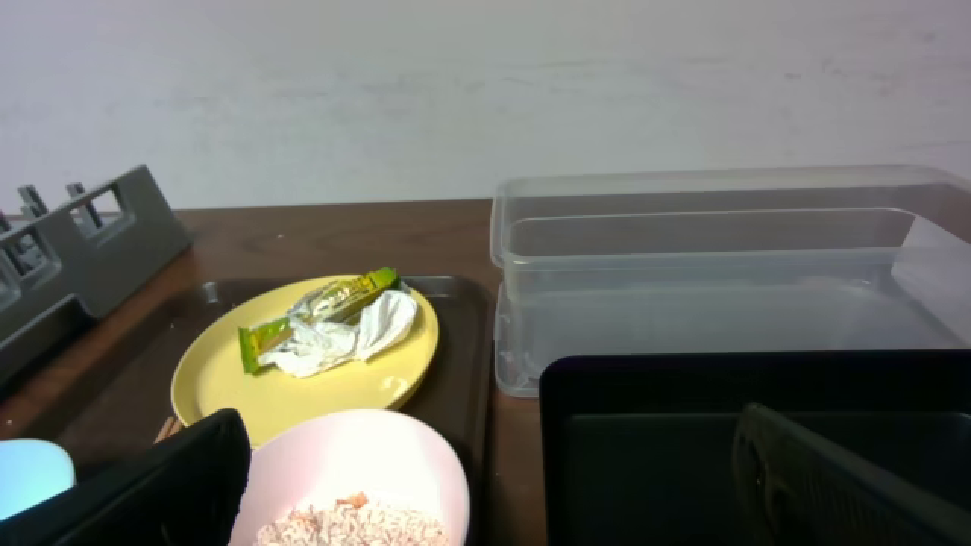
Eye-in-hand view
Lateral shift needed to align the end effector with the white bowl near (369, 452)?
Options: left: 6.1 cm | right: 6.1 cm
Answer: left: 6.1 cm
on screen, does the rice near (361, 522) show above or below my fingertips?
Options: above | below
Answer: below
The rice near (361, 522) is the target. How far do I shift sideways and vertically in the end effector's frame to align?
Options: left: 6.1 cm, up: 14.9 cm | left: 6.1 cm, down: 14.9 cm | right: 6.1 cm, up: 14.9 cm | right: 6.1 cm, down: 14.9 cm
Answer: left: 6.1 cm, down: 14.9 cm
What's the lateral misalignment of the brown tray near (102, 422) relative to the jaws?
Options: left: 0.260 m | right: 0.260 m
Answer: left: 0.260 m
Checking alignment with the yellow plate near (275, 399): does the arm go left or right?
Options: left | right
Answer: left
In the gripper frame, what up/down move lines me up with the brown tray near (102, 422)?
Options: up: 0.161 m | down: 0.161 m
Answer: down: 0.161 m
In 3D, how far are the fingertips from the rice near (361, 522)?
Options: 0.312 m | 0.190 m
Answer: 0.190 m
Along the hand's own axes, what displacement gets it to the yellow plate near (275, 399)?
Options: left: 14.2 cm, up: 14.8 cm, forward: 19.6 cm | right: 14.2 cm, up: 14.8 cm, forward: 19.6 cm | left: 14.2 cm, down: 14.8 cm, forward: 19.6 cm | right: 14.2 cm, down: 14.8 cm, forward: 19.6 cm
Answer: left: 14.2 cm, down: 14.8 cm, forward: 19.6 cm
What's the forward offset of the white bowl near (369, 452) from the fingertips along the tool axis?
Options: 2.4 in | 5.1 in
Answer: 5.1 in
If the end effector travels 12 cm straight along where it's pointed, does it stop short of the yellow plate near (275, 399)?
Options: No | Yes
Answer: Yes
